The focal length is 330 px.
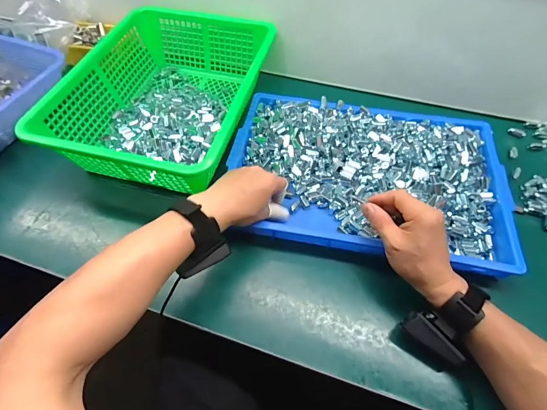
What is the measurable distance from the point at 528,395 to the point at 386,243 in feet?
0.655

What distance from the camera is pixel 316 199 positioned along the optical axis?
52.6 cm

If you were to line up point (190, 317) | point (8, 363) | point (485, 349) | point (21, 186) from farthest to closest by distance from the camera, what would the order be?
1. point (21, 186)
2. point (190, 317)
3. point (485, 349)
4. point (8, 363)

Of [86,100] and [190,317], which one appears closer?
[190,317]

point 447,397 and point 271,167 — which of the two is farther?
point 271,167

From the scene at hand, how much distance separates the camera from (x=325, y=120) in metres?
0.574

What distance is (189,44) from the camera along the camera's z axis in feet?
2.273

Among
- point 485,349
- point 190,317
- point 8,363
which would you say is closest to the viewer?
point 8,363

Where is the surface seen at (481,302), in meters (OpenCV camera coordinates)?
(0.232, 0.109, 0.367)

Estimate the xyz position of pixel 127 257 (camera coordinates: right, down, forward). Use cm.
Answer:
(-14.0, 5.0, 31.1)

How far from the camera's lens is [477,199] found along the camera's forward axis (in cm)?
50.0

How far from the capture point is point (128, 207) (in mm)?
537

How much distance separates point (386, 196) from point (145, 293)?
299 millimetres

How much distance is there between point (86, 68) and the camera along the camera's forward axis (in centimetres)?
55.9

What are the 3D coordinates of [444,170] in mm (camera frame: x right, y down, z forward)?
(273, -56, 524)

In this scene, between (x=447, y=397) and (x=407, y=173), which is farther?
(x=407, y=173)

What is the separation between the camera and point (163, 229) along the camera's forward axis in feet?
1.127

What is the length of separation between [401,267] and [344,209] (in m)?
0.143

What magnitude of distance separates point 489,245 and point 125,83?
70.2cm

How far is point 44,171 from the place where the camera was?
2.011 feet

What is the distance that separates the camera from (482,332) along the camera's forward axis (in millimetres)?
357

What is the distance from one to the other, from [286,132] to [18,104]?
485 millimetres

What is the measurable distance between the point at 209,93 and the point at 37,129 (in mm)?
320
